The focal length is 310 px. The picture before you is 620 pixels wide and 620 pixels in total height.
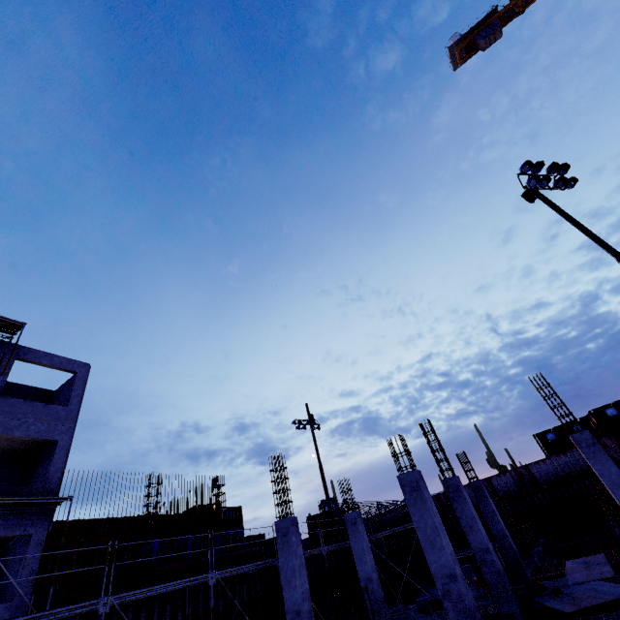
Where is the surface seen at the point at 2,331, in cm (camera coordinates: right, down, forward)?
(-1601, 113, 1614)

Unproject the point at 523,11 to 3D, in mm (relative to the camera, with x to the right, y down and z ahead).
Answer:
(27433, -38382, 39812)

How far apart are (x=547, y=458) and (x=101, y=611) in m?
38.3

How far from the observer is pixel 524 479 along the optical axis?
3195 cm

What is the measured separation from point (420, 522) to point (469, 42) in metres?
56.4

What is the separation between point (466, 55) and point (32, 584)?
210 ft

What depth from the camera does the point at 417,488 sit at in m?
9.03

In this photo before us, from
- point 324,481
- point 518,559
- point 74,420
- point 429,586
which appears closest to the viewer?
point 518,559

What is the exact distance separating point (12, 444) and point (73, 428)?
2845 mm

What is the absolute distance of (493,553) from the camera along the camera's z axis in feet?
37.2

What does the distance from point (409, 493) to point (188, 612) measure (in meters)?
10.6

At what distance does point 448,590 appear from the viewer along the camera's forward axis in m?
7.73

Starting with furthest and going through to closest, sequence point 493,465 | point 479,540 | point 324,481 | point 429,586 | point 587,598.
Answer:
point 493,465, point 429,586, point 324,481, point 479,540, point 587,598

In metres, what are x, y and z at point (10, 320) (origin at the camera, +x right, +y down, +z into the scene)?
(-15.14, 0.51, 15.66)

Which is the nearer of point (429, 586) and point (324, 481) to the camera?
point (324, 481)

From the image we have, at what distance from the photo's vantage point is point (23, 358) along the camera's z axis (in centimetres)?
1658

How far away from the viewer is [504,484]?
32.7 metres

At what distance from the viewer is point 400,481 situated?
9.35 meters

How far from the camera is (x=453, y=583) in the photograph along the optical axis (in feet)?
25.3

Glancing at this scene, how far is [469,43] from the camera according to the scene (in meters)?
41.8

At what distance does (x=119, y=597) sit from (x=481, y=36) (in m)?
61.1

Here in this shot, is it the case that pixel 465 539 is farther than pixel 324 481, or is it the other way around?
pixel 465 539

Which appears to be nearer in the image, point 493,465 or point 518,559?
point 518,559
